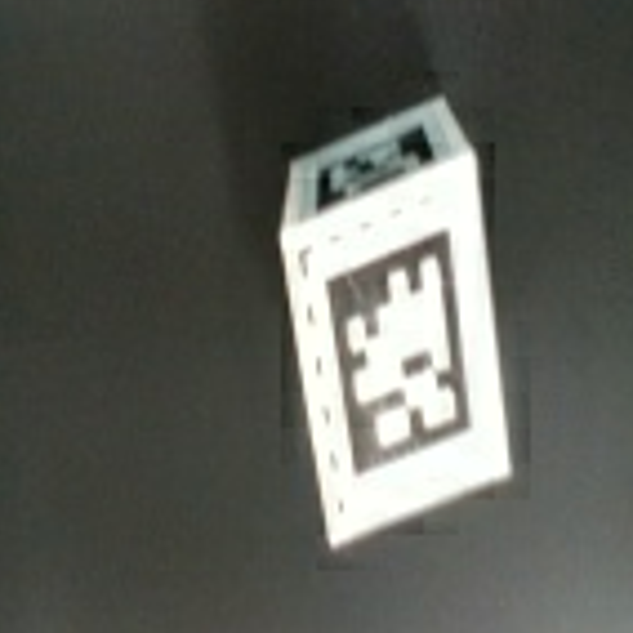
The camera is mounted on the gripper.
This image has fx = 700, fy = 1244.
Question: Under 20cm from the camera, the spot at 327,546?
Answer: Yes.

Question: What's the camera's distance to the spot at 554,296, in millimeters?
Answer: Depth: 140mm.

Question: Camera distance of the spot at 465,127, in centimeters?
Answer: 13.5cm, roughly.

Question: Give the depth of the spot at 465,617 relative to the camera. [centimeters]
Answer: Roughly 15.3cm from the viewpoint.

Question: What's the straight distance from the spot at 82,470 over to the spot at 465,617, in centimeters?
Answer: Straight line: 8.4cm.

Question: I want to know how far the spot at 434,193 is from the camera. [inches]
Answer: 4.2in from the camera.

